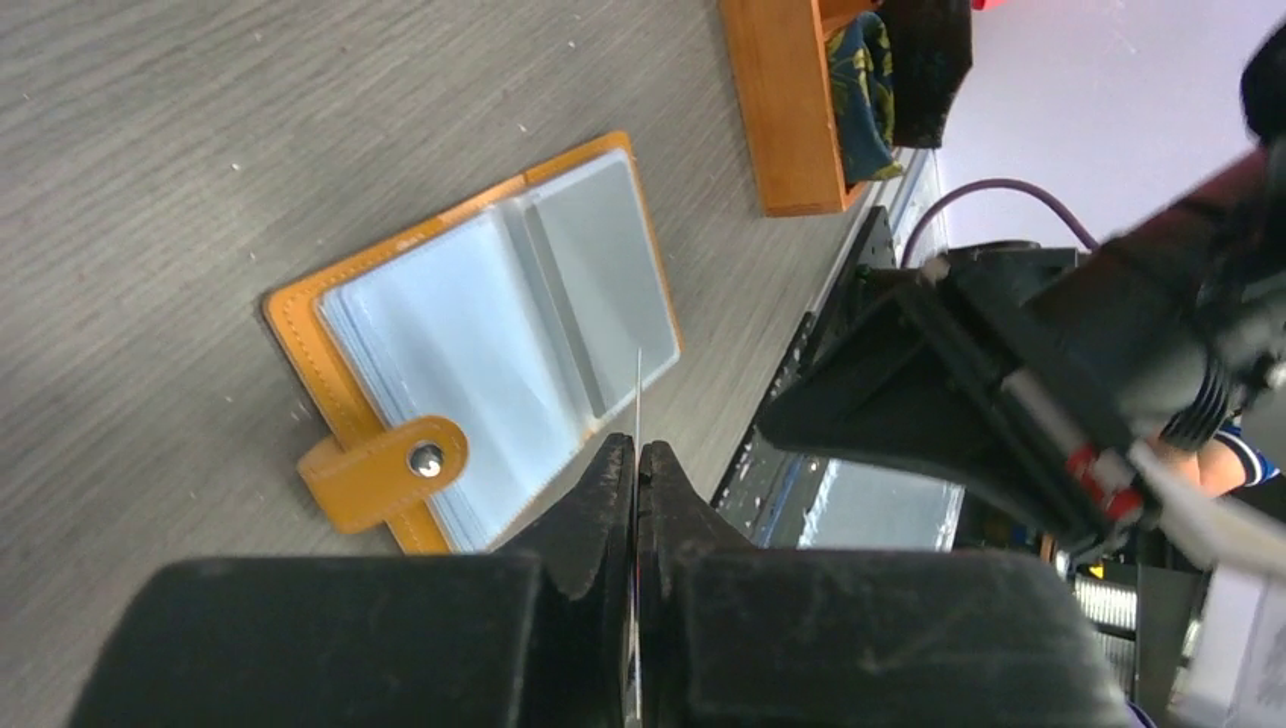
(1) Would you say the card holder located at column 479, row 326 is wider than 2 in?
Solution: yep
